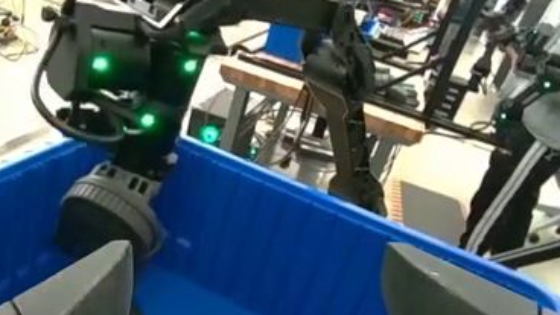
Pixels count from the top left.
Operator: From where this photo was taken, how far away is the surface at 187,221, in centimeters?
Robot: Around 65.5 centimeters.
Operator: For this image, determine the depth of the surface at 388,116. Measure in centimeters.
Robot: Depth: 172.7 centimeters.
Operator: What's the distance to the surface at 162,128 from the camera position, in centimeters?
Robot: I'd say 40.4 centimeters.
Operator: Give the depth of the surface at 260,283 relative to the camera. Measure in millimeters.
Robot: Maybe 643 millimeters.
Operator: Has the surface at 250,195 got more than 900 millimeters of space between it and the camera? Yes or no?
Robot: No
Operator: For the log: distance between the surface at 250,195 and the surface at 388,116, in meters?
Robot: That's roughly 1.197 meters.
